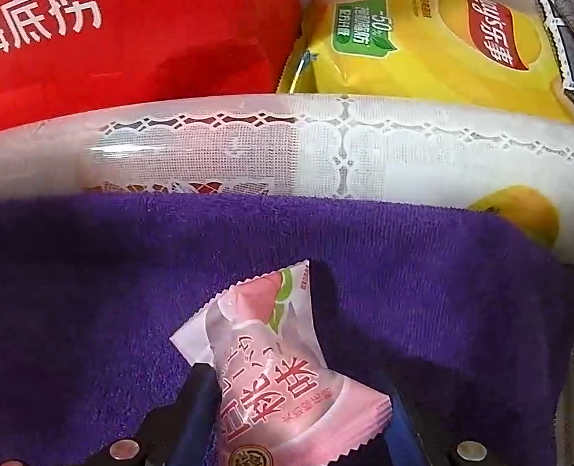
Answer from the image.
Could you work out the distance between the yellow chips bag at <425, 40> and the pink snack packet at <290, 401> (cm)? 16.2
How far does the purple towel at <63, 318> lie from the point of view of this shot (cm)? 14.0
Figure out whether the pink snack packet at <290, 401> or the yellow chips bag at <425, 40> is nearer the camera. pink snack packet
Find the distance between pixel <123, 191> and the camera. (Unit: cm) 13.4
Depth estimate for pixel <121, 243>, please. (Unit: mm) 139
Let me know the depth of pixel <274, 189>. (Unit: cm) 12.6
